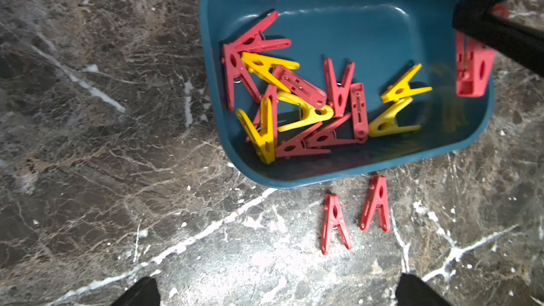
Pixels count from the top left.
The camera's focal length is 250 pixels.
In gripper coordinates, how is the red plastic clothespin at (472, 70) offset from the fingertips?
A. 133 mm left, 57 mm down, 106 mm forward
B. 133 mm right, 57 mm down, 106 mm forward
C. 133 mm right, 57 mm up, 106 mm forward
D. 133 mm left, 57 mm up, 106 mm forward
C
